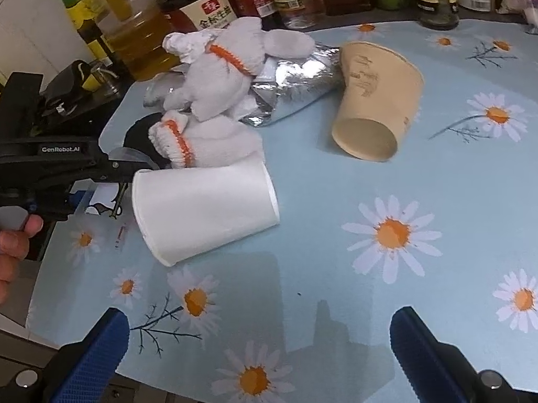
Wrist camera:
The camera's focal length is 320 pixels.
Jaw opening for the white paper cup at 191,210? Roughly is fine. roughly 0.06 m
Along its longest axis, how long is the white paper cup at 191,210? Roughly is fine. roughly 0.09 m
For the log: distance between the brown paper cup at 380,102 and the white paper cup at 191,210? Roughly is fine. roughly 0.15 m
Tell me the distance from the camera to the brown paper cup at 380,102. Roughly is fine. roughly 0.20 m
